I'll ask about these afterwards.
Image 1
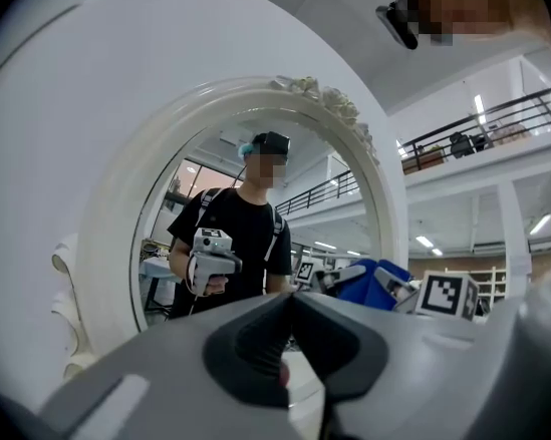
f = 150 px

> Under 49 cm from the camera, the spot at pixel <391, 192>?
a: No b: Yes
b
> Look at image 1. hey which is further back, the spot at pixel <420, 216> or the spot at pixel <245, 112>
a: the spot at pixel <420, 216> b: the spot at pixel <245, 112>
a
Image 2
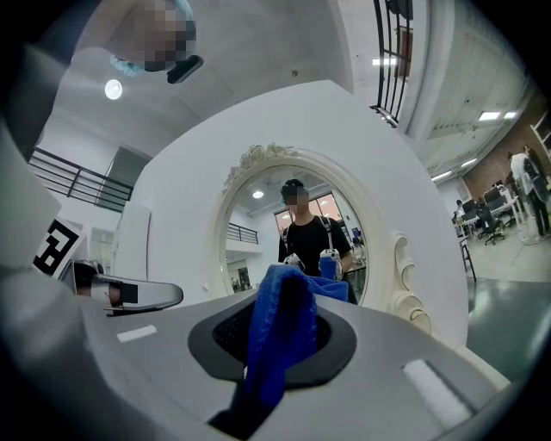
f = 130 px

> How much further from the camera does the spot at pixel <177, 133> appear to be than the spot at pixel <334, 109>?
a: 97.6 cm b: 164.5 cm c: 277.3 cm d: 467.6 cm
c
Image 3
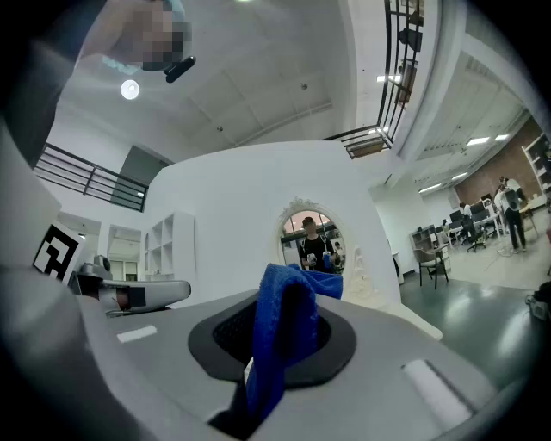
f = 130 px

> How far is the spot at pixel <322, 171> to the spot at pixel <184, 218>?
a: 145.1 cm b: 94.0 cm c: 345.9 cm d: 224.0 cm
a
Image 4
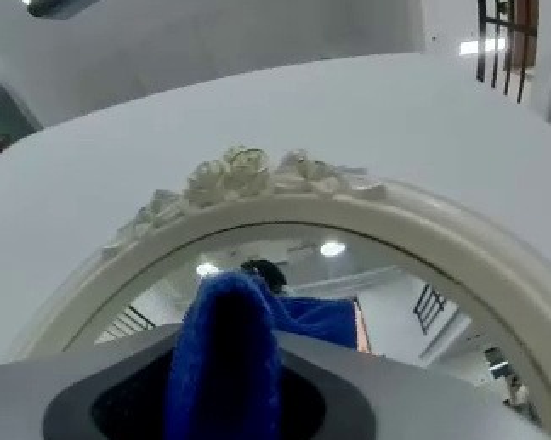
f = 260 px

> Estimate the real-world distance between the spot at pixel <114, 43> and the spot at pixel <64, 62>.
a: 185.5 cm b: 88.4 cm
b
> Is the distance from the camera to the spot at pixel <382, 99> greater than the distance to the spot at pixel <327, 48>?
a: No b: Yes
a
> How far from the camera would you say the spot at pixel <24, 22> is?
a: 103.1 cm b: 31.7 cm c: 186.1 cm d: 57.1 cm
c
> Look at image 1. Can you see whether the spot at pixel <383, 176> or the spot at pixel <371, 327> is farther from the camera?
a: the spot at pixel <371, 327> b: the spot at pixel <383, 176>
b
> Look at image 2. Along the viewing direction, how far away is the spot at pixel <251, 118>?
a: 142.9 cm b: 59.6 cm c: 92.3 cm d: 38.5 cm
b
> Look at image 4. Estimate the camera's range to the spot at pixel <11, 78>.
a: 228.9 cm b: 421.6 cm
a
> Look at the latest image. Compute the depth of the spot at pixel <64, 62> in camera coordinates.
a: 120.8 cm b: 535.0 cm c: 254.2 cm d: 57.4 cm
c
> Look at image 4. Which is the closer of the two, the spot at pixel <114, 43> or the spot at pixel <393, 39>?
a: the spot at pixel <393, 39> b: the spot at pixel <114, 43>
b
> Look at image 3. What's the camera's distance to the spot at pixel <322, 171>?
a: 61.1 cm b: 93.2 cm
b
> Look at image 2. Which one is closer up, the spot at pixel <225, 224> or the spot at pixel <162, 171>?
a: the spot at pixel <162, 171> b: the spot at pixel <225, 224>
b
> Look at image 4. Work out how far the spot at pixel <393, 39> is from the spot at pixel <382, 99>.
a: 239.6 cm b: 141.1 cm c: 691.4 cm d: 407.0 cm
d
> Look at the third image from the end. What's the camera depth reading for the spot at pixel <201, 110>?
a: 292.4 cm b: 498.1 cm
a
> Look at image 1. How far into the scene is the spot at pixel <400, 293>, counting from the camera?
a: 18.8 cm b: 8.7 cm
a
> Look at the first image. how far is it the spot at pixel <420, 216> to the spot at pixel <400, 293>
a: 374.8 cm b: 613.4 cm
a
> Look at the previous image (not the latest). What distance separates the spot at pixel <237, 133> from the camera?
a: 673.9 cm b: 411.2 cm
b
